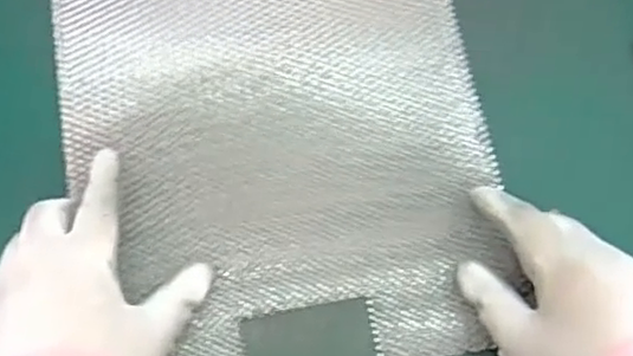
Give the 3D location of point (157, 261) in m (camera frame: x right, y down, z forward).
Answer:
(-0.090, 0.047, 0.454)

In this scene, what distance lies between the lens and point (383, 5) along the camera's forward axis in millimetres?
514

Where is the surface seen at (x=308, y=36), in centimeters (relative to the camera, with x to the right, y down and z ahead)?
(-0.5, -9.1, 50.8)

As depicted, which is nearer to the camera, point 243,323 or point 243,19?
point 243,323

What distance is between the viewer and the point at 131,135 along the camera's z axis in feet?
1.555

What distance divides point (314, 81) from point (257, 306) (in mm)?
145

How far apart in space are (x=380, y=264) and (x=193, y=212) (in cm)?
11.3

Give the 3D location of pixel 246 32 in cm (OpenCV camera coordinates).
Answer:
(-4.5, -9.3, 50.7)

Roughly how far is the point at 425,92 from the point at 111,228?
0.677 feet

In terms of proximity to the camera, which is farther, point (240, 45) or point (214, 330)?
point (240, 45)

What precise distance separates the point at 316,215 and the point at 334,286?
0.144ft

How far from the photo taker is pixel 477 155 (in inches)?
18.84

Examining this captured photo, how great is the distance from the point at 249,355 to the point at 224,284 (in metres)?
0.042

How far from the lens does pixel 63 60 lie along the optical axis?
0.474 metres

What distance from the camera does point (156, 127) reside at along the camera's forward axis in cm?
48.0

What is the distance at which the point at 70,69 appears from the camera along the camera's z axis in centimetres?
47.5

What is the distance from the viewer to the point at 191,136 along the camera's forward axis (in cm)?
48.3

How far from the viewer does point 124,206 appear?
0.461m

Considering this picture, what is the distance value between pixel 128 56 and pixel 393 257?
0.202m

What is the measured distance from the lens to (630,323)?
0.382 meters
